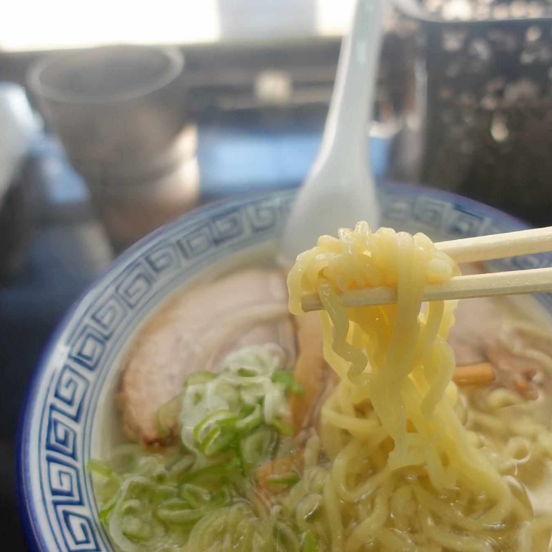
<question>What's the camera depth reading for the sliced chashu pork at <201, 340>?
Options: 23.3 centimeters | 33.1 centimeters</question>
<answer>23.3 centimeters</answer>
